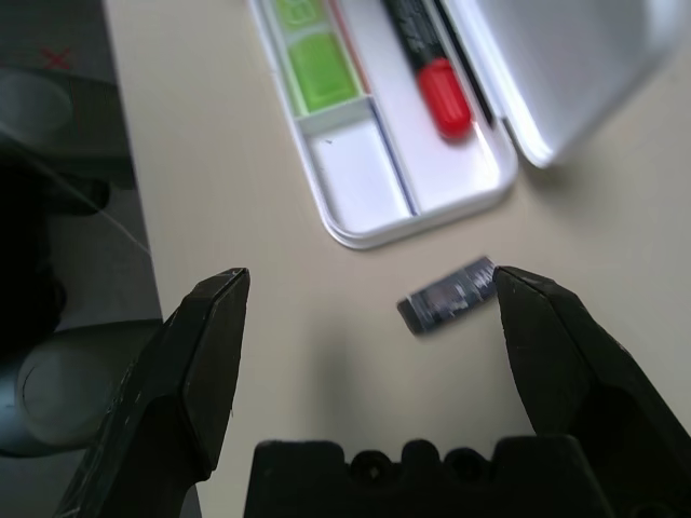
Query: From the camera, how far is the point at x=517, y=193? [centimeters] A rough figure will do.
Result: I'd estimate 19 cm.
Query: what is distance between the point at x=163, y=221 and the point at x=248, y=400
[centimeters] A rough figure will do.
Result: approx 9 cm
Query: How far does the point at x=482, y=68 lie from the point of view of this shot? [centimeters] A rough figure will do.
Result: Around 19 cm.
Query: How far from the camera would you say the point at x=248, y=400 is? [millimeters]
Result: About 183 mm.
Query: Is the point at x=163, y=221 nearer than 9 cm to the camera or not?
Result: no
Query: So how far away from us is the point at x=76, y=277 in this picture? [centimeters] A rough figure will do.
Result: 102 cm or so.
